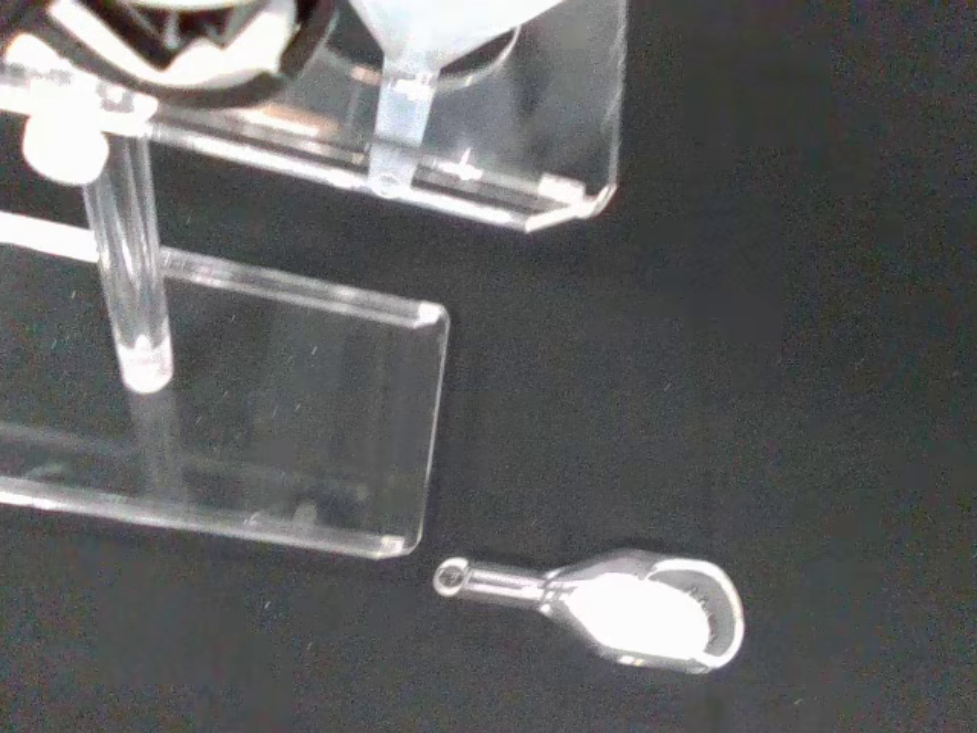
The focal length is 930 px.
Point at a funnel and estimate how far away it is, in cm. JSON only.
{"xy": [400, 63], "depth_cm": 15.6}
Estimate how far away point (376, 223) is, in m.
0.373
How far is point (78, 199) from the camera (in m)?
0.345
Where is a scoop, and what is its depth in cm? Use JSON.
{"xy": [641, 607], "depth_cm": 32.5}
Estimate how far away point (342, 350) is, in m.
0.345
